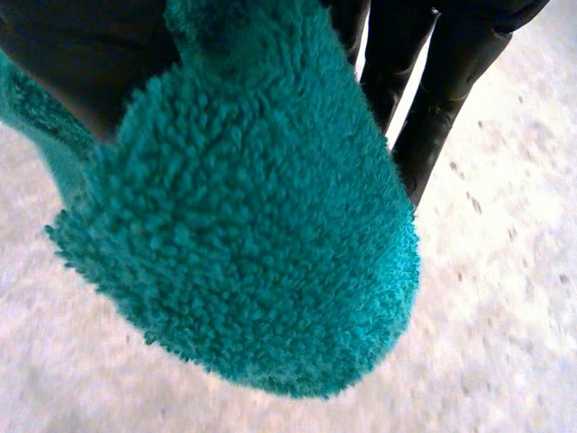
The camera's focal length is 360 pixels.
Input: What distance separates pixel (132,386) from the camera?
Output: approx. 426 millimetres
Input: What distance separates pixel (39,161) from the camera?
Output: approx. 537 millimetres
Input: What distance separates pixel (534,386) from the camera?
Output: approx. 485 millimetres
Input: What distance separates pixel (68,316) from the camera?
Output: approx. 451 millimetres
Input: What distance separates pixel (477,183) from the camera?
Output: approx. 619 millimetres
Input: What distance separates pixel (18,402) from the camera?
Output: approx. 406 millimetres
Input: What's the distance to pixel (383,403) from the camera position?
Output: approx. 452 millimetres
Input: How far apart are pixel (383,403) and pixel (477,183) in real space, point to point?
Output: approx. 400 millimetres
